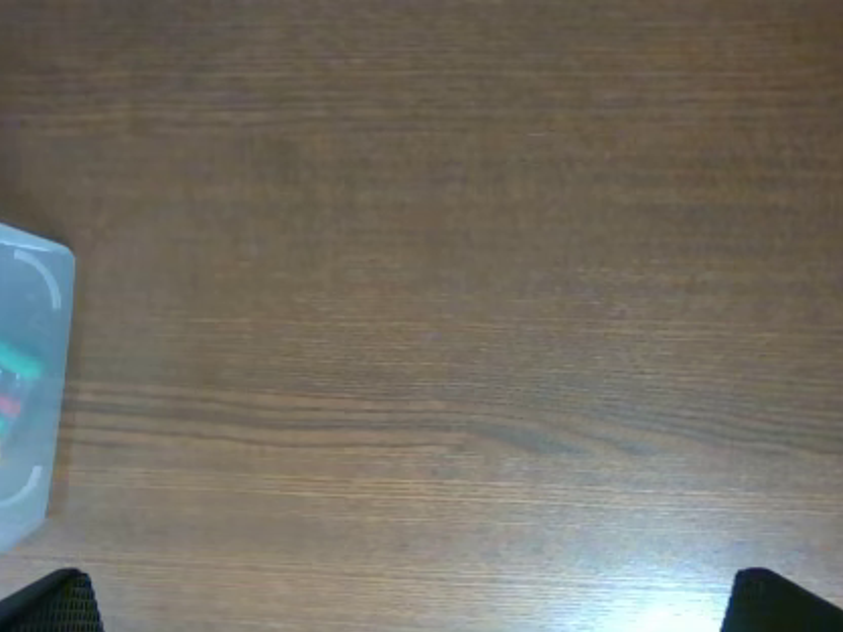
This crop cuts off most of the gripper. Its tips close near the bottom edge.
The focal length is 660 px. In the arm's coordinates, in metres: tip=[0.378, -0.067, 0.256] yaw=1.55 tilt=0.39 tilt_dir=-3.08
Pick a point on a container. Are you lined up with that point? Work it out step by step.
Container: at (7, 385)
Spot straight below the gripper: (421, 406)
Error right in the image ≈ -0.201 m
Error up in the image ≈ 0.013 m
Image right, in the arm's axes = (cos(yaw), sin(yaw)) = (cos(1.55), sin(1.55)) = (0.021, 1.000)
Image up, in the arm's axes = (-sin(yaw), cos(yaw)) = (-1.000, 0.021)
Move = error right · image right + error up · image up = -0.201 · (0.021, 1.000) + 0.013 · (-1.000, 0.021) = (-0.017, -0.201) m
New position = tip + move = (0.378, -0.067) + (-0.017, -0.201) = (0.361, -0.268) m
Distance to move = √((-0.017)² + (-0.201)²) = 0.202 m
Lined up (within 0.02 m)? 0.202 ≥ 0.02, so no
